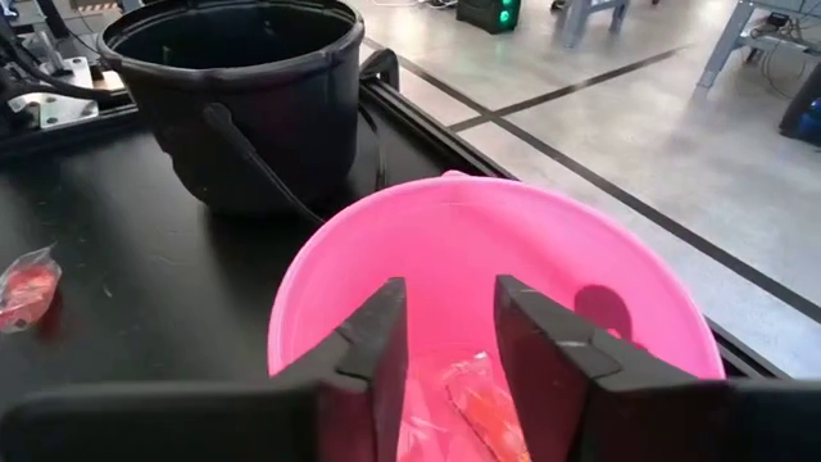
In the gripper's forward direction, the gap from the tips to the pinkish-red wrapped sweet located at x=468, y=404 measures 78 mm.
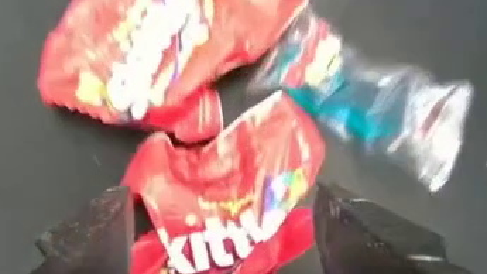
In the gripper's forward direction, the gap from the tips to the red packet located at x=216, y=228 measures 18 mm.
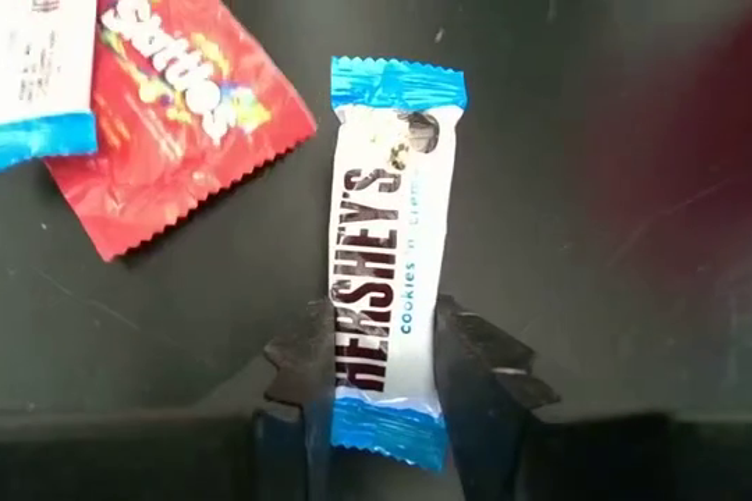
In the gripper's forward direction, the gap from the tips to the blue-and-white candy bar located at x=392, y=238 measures 5 mm.
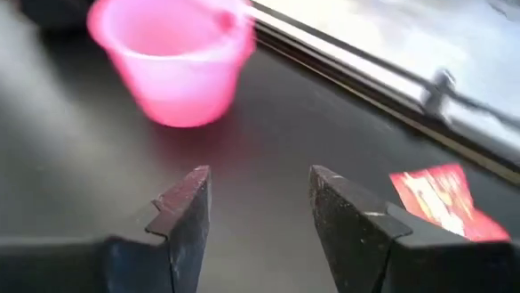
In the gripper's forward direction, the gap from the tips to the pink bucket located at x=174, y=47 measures 284 mm.
